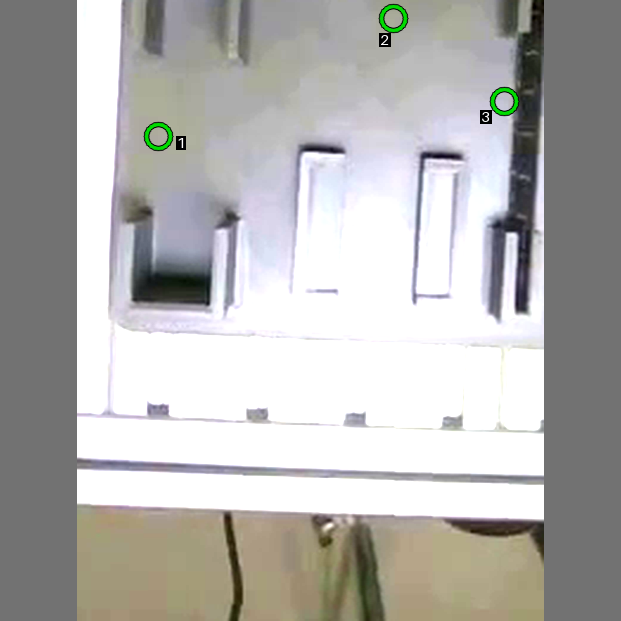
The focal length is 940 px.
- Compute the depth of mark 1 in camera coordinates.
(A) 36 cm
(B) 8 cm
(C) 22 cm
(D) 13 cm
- A
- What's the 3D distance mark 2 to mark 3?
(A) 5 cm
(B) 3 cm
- A
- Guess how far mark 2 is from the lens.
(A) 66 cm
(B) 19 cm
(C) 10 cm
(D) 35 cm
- D
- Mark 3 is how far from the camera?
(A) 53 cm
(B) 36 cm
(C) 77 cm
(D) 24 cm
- B
